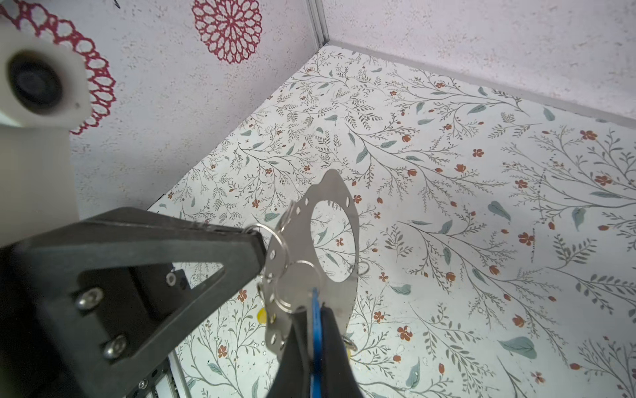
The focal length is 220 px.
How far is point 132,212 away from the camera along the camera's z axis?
109 millimetres

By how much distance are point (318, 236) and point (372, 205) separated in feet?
0.349

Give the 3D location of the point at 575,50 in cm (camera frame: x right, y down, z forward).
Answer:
(40.8, -21.0, 34.9)

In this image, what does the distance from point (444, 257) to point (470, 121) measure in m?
0.248

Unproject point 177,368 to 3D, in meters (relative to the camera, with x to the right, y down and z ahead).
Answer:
(-0.219, 0.259, 0.350)

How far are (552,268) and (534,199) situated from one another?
0.091 meters

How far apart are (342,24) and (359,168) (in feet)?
1.478

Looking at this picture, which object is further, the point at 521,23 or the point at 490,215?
the point at 521,23

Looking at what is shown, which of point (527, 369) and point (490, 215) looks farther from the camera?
point (490, 215)

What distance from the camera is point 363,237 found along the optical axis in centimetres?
36.2

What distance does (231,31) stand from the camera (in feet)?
1.800

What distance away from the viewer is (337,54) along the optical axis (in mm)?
627

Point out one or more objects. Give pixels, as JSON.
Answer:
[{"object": "keyring", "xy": [287, 257]}, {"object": "blue tag", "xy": [315, 298]}]

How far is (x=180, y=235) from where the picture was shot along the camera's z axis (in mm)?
90

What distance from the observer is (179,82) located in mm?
527

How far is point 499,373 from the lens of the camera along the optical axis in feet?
0.811

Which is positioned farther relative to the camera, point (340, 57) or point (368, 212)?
point (340, 57)

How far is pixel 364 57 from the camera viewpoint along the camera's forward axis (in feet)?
1.915
